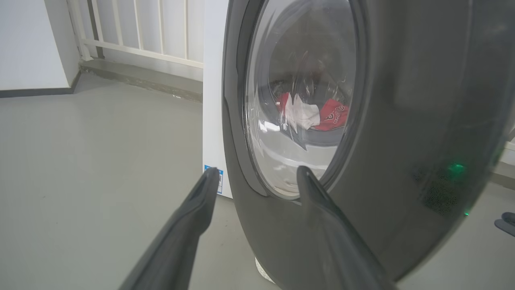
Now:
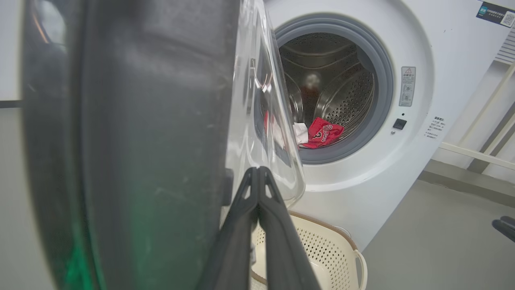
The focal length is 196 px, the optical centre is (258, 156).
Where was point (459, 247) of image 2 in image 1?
[468, 230]
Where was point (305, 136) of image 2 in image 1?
[317, 118]
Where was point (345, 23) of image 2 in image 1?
out of view
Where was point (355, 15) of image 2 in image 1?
out of view
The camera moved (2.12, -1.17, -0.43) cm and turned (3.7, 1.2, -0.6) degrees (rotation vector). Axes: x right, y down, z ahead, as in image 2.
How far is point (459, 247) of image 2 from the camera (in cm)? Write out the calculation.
Match in image 1: (468, 230)
Lens distortion: too large to triangulate
Depth by eye ≈ 80.7 cm
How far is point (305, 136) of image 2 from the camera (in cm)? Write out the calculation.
Match in image 1: (317, 118)
Lens distortion: small
With the camera's turn undone = (317, 118) rotated by (-3.7, -1.2, 0.6) degrees = (312, 132)
Shift in x = 312 − 305 = 7 px, too small to triangulate
Depth by eye ≈ 58.1 cm
